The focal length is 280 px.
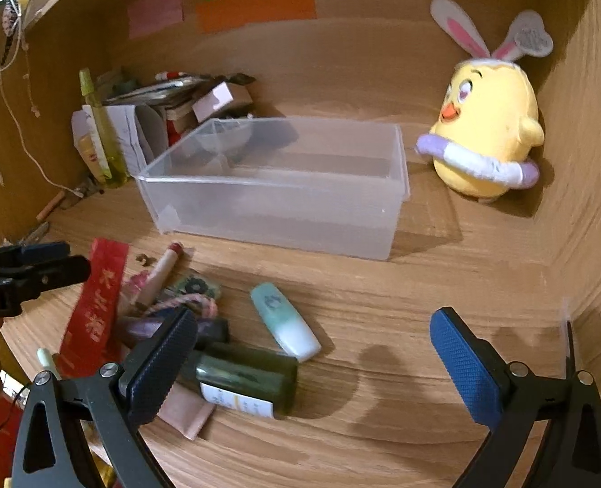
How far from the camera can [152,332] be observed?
171 mm

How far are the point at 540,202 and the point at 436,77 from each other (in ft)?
0.75

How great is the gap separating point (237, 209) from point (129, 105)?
0.26m

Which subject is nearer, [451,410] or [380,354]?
[451,410]

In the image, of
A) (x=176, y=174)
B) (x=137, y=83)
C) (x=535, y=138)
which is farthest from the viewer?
(x=137, y=83)

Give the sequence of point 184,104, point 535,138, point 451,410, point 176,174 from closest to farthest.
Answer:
point 451,410 < point 535,138 < point 176,174 < point 184,104

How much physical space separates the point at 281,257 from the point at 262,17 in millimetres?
369

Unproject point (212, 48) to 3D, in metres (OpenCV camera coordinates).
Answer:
(-0.156, -0.332, 0.373)

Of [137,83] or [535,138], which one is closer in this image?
[535,138]

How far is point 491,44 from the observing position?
0.23 meters

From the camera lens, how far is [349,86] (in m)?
0.37

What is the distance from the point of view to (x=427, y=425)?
13.5cm

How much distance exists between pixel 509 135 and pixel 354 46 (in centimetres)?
25.2

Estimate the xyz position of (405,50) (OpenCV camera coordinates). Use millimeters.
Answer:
(147, -276, 304)

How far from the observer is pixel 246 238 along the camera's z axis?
0.887 ft

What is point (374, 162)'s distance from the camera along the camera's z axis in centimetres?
33.7

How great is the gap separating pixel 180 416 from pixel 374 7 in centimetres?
49.4

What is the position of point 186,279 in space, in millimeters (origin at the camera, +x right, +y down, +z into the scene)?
(-96, 31, 220)

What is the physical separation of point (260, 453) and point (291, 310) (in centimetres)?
10.5

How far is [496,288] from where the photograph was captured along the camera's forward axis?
0.666 ft

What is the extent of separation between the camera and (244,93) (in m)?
0.40

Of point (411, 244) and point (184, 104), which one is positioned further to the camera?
point (184, 104)

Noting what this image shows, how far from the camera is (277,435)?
14.2cm
